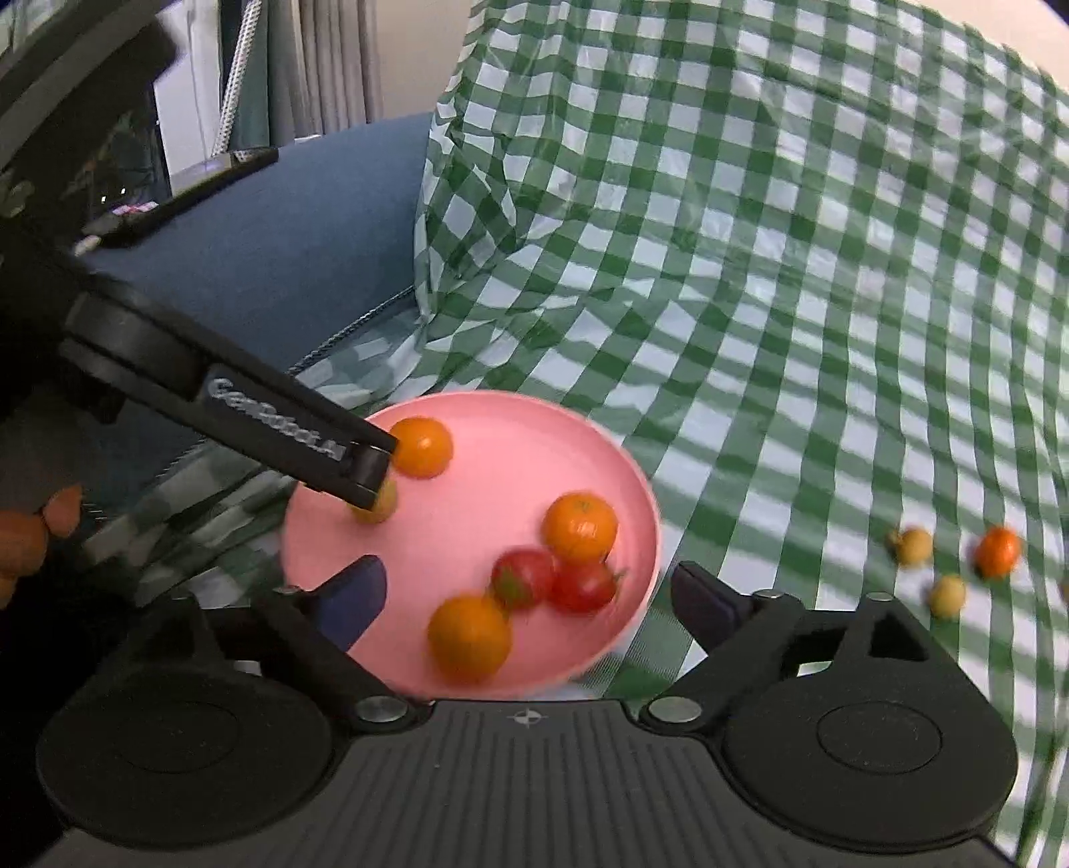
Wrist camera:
### the red tomato at pixel <521, 579>, width
Tell me briefly.
Approximately 0.030 metres.

### Please estimate how far the small yellow fruit at pixel <948, 591> lies from the plate at pixel <521, 450>. Tell me briefly.
Approximately 0.297 metres.

### Would you say the small yellow fruit at pixel <948, 591> or the green-and-white checked cloth is farther from the camera? Answer in a sentence.
That's the green-and-white checked cloth.

